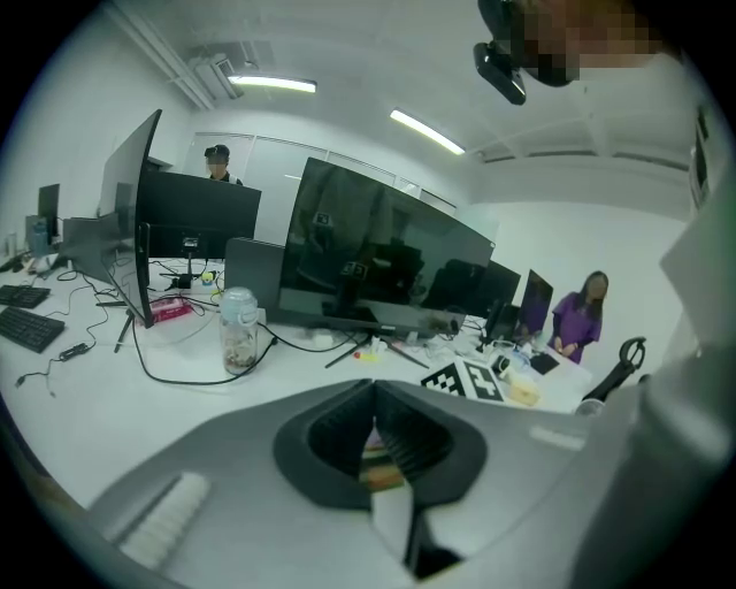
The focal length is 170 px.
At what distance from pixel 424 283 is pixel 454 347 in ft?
1.423

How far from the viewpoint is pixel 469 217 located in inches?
124.46

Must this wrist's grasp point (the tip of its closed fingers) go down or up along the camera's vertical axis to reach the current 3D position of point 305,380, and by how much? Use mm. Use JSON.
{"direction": "down", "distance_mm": 148}

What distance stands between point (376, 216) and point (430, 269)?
216 mm

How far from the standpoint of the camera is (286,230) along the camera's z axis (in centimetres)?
251.2

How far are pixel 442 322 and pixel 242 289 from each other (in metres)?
0.585

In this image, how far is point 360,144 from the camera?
239.9 cm

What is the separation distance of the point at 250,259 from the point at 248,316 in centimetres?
24.8

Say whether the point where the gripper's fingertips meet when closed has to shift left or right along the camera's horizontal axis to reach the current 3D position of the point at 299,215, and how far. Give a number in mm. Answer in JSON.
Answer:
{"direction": "left", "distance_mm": 161}

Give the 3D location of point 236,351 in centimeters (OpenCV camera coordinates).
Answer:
(-26.7, 11.5, 28.1)

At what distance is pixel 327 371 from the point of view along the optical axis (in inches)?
16.22

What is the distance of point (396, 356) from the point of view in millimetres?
562

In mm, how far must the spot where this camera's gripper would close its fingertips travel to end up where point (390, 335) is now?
568

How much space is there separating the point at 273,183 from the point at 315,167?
280.7cm

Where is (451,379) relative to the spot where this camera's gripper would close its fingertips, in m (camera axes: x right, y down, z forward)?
(0.081, 0.043, 0.062)

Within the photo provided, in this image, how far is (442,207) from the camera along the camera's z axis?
3.149 meters

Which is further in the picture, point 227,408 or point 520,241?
point 520,241

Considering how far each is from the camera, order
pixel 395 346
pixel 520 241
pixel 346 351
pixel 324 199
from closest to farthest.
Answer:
1. pixel 324 199
2. pixel 346 351
3. pixel 395 346
4. pixel 520 241

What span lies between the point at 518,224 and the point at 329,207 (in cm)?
333.9

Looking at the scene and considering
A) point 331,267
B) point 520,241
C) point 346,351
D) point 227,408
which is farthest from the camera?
point 520,241

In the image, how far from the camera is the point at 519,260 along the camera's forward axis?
2232 millimetres

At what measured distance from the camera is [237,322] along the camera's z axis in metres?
0.267

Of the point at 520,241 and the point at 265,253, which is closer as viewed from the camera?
the point at 265,253

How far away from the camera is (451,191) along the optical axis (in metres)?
3.055

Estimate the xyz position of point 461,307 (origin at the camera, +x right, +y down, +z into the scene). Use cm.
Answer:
(32.3, 5.3, 58.0)

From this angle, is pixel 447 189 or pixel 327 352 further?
pixel 447 189

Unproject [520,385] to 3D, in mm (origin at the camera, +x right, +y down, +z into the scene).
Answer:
(488, 306, 425)
